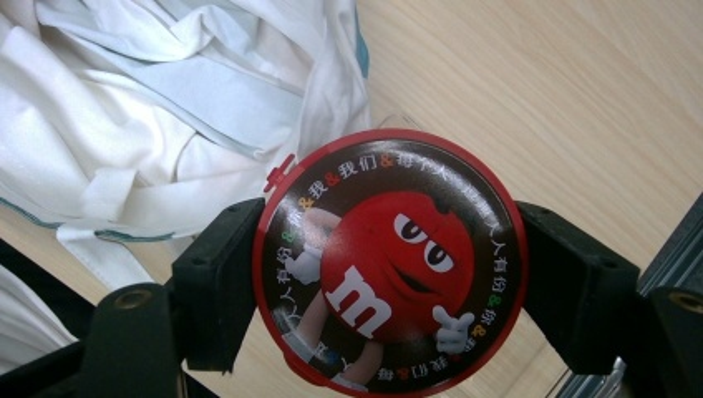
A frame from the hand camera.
Which is further into the scene, point (425,22) or point (325,367)? Format: JSON
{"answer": "point (425,22)"}
How far away does point (295,213) sit from the point where this was shot? [millimeters] Format: JSON
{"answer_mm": 70}
what is distance of the round candy tub at (390,262) to the camera
[millimeters] Format: JSON
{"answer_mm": 68}
What's the distance to point (136,198) from the camera position? [millimeters] Format: JSON
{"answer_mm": 266}
What distance separates point (576,252) from the camera? [millimeters] Format: JSON
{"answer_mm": 65}
distance from camera to point (234,121)? [millimeters] Format: JSON
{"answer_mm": 301}
the depth at point (92,226)? [millimeters] Format: JSON
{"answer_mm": 209}
how far away is point (576,252) from point (295,213)
[millimeters] Format: JSON
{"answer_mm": 52}
